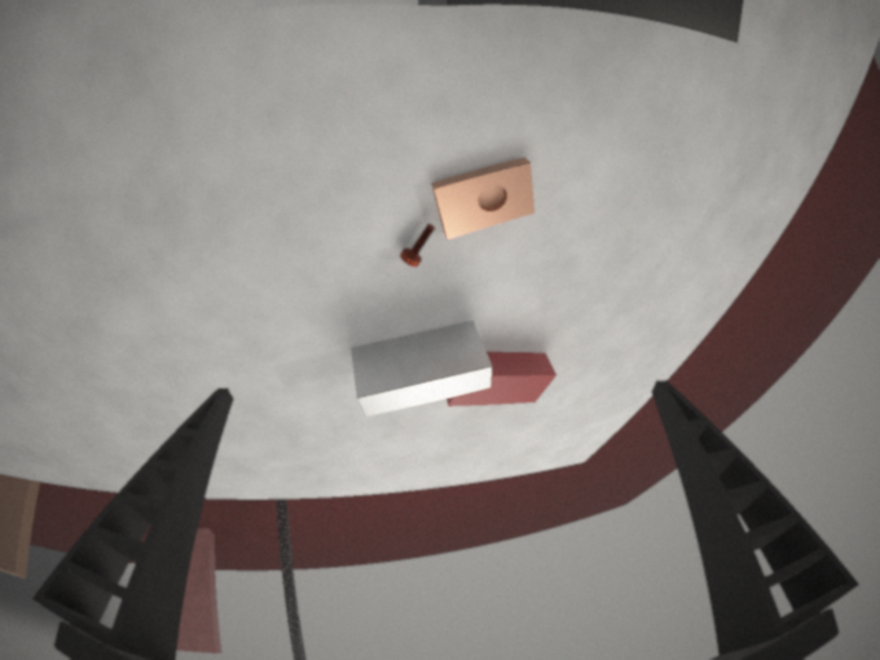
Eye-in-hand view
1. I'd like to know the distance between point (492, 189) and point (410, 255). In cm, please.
7
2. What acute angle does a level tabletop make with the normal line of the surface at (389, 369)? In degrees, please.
0
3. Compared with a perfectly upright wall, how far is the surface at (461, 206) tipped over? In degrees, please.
90
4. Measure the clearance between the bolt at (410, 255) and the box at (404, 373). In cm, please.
7
